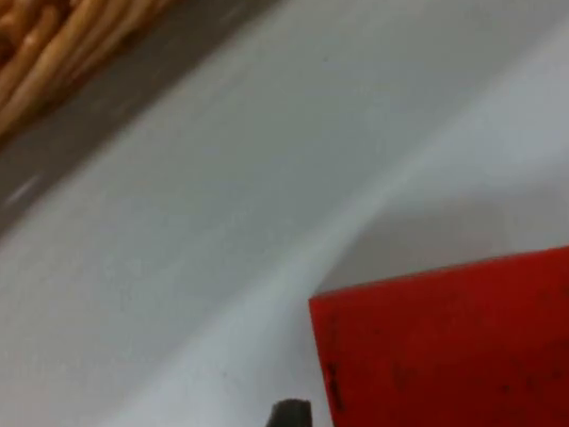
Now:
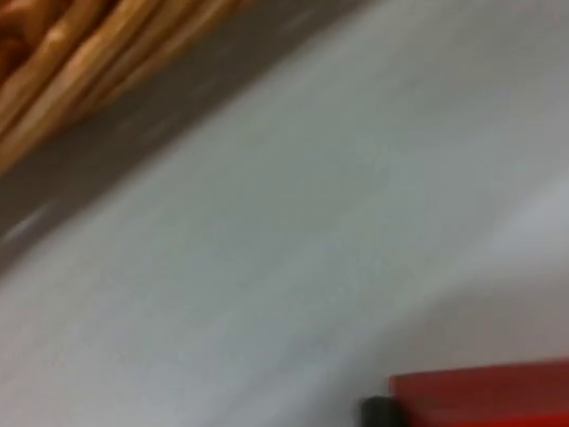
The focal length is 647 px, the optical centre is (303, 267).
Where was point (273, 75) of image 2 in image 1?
[211, 56]
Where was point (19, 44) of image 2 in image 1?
[8, 46]
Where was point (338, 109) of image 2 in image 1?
[265, 80]
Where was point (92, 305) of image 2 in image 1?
[81, 248]
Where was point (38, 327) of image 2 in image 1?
[41, 268]
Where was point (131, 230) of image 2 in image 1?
[108, 188]
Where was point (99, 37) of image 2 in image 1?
[58, 39]
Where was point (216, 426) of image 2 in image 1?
[185, 336]
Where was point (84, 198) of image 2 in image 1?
[69, 165]
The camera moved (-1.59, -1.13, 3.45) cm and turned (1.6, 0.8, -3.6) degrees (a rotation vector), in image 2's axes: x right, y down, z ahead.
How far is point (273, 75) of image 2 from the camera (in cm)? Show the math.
Match in image 1: (211, 56)
Lens distortion: small
Corrected for the turn = (211, 56) rotated by (-1.6, -0.8, 3.6) degrees = (215, 70)
Shift in x = 215 − 273 = -58 px
Pixels from centre = 215 − 303 = -88 px
Depth = (focal length × move right − pixels from centre × move ahead) / shift = (647 × (-1.59) − (-88) × 3.45) / (-58) = (-1028.73 − (-303.6)) / (-58) = -725.13 / (-58) = 12.5 cm
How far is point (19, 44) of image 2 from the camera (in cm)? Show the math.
Match in image 1: (8, 46)
Lens distortion: small
Corrected for the turn = (8, 46) rotated by (-1.6, -0.8, 3.6) degrees = (14, 46)
Shift in x = 14 − 19 = -5 px, too small to triangulate
Estimated depth ≈ 6.6 cm
